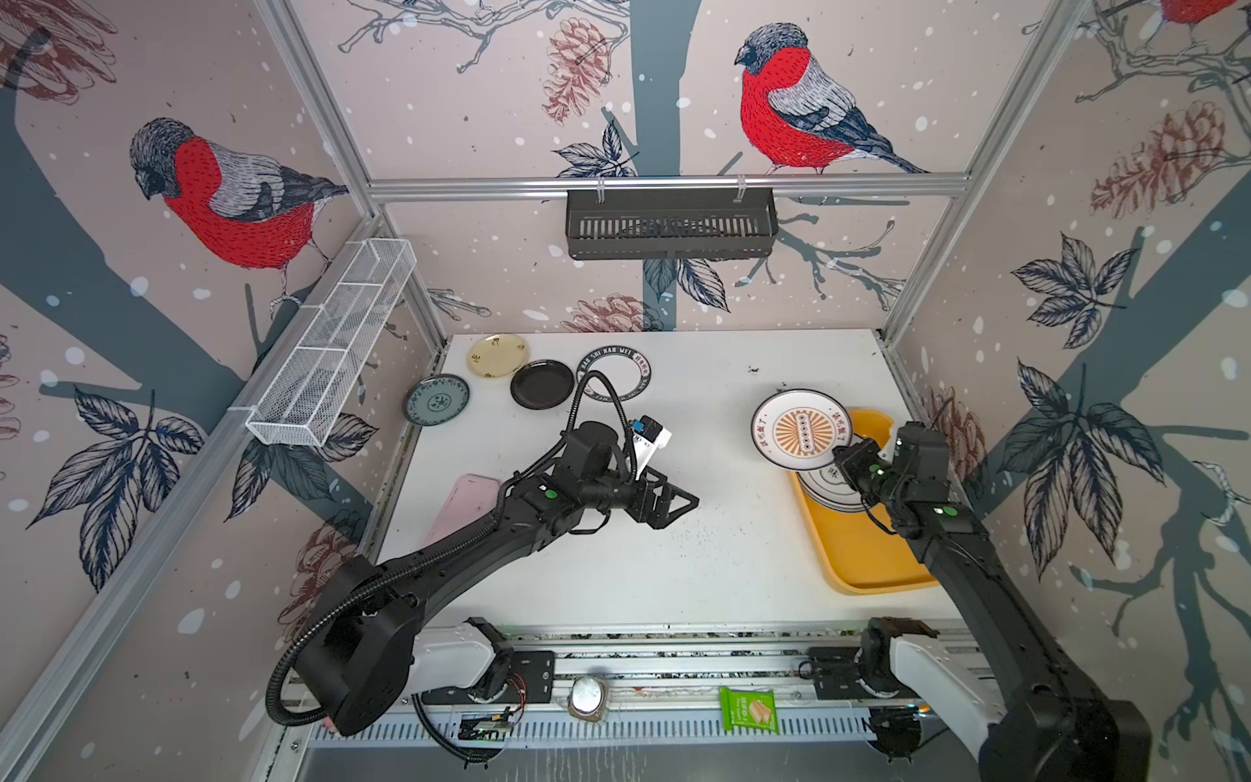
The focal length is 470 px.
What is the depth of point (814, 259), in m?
1.11
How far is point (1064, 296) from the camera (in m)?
0.73
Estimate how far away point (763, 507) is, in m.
0.94
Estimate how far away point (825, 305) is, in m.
1.21
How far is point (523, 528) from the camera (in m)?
0.55
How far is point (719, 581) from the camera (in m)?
0.84
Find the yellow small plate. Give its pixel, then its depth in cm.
(507, 354), 118.5 cm
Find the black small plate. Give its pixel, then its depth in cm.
(544, 384), 110.1 cm
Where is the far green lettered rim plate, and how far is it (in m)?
(641, 362), 1.159 m
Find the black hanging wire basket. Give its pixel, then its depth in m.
(741, 223), 0.950 m
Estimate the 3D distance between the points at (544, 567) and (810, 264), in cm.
88.3
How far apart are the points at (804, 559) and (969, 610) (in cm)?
37.7
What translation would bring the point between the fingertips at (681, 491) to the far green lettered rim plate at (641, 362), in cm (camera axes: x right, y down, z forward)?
-6.4, -22.1, 38.9
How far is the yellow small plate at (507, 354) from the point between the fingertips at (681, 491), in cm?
62.5
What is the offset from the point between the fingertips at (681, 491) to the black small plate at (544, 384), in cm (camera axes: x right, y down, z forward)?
-29.0, -17.0, 33.2
